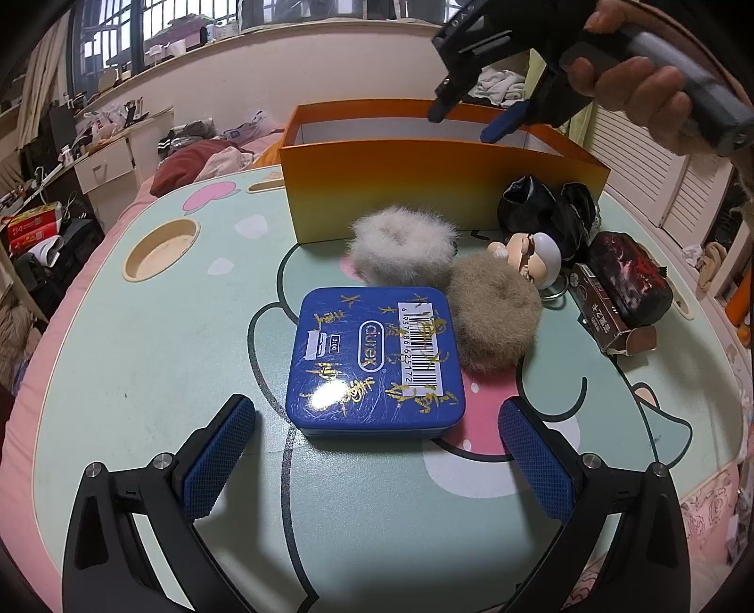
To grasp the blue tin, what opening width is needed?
2.8 inches.
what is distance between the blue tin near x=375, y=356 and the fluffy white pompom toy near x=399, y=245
2.5 inches.
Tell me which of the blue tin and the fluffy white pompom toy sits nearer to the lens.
The blue tin.
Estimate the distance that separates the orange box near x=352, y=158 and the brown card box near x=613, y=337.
7.7 inches.
